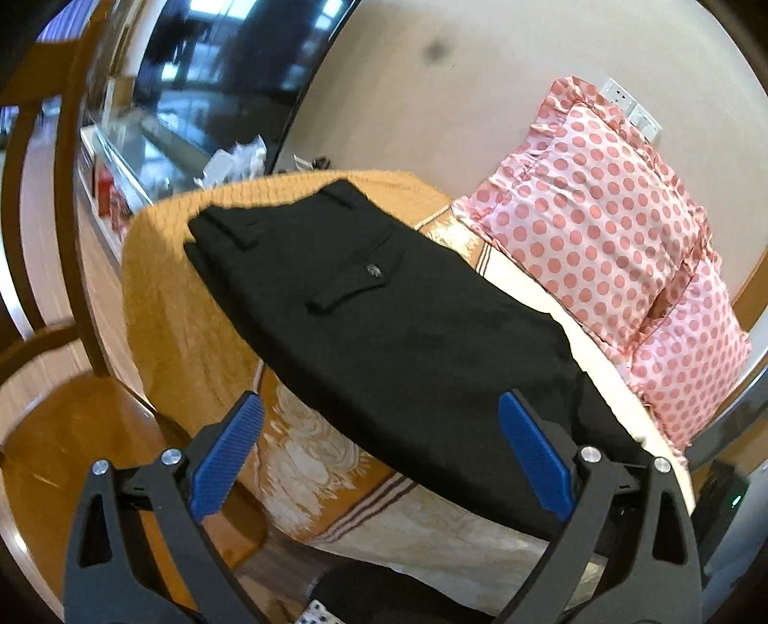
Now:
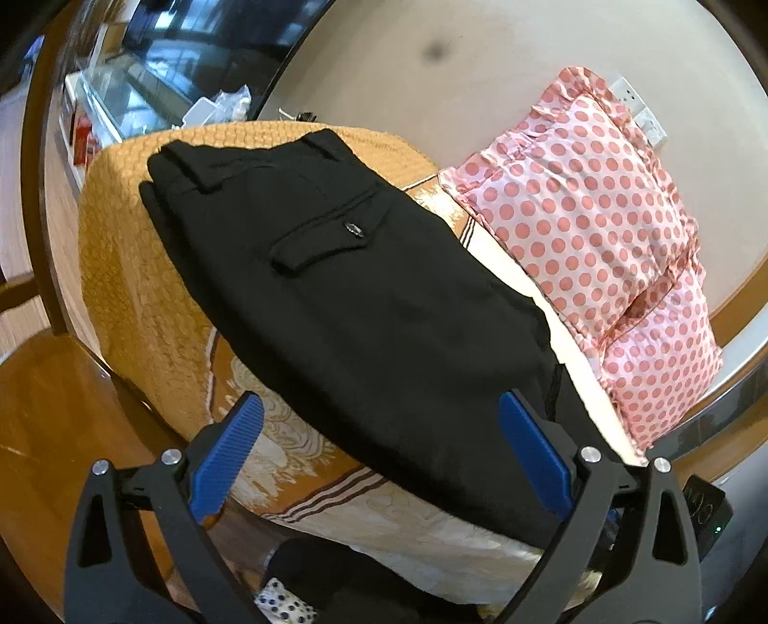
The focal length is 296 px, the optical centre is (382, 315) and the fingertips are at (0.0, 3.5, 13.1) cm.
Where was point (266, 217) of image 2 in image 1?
[298, 267]
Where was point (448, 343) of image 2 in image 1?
[467, 365]
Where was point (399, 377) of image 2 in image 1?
[421, 395]
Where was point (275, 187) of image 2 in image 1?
[302, 241]
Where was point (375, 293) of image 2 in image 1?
[396, 324]
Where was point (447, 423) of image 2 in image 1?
[466, 433]
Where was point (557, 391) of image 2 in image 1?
[579, 399]
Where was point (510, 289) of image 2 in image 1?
[527, 308]
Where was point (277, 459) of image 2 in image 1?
[318, 477]
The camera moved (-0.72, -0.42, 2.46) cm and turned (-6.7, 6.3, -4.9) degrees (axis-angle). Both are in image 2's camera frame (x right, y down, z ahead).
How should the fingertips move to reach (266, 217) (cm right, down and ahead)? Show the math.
Match in image 1: (298, 267)
Lens distortion: small
With the camera's turn undone = (298, 267) rotated by (6.7, -6.3, 4.9) degrees = (265, 219)
Shift in y = 219 - 217 = 2 px, too small to triangulate
Depth by eye ≈ 12.9 cm
Right of the camera ≈ -5.6 cm
Down from the camera ≈ -4.7 cm
From the fingertips = (right, down, depth) - fingertips = (-5.6, -4.7, 12.9) - (0.0, 3.5, 13.1) = (-5.6, -8.2, -0.2) cm
Is that point where the fingertips would close? no
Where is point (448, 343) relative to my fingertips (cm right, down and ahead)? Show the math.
Match in image 1: (467, 365)
Lens distortion: too large to triangulate
Depth by eye ≈ 18.2 cm
Right of the camera = (x - centre x) * depth / focal length = (448 - 382) * 18.2 / 296 = 4.1 cm
Down from the camera = (y - centre y) * depth / focal length = (343 - 315) * 18.2 / 296 = 1.7 cm
From the fingertips = (right, down, depth) - fingertips = (4.1, 1.7, 18.2) - (0.0, 3.5, 13.1) = (4.1, -1.8, 5.1) cm
Is that point where the fingertips would close? no
